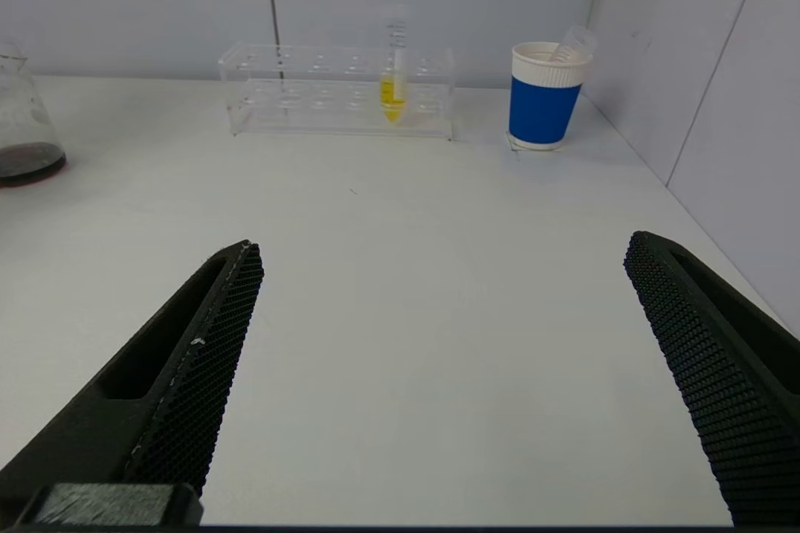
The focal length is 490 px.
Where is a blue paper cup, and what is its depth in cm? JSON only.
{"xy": [546, 80], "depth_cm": 45.3}
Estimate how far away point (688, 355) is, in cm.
9.7
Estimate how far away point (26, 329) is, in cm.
28.7
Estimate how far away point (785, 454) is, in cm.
7.2
